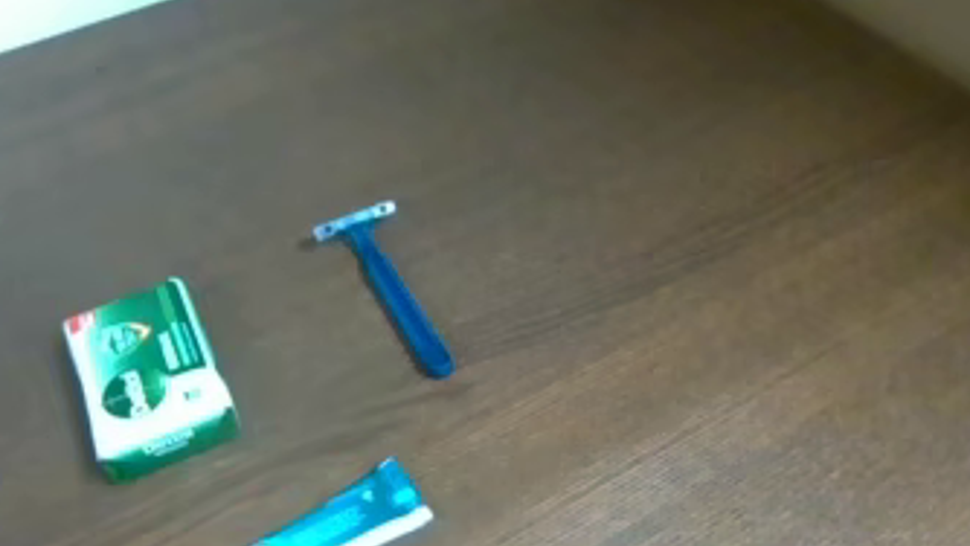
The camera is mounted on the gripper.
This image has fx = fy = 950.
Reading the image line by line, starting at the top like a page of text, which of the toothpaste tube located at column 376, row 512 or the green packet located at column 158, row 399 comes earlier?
the green packet
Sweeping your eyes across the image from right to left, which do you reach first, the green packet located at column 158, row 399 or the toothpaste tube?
the toothpaste tube
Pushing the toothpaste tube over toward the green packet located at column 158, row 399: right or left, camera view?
left
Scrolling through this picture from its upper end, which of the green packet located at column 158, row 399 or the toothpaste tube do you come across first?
the green packet
